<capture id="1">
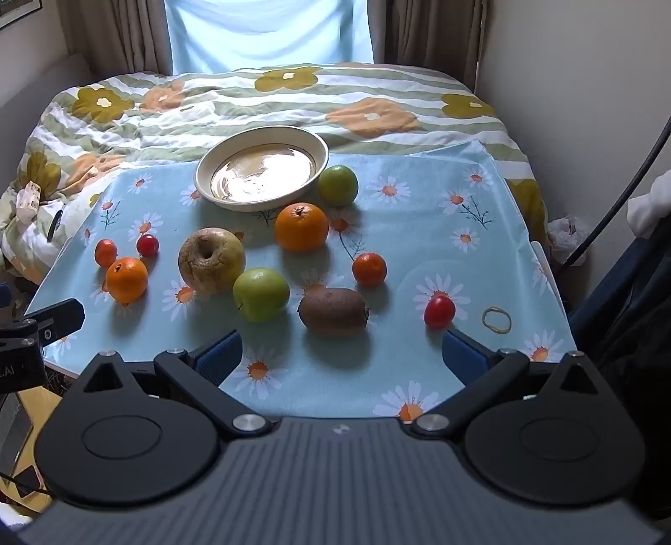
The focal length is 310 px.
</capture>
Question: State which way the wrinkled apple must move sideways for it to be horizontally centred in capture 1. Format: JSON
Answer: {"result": "right"}

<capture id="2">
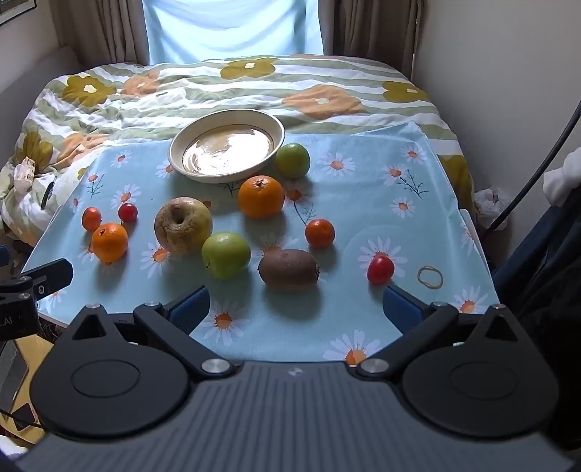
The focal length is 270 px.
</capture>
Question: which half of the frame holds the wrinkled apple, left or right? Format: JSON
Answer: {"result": "left"}

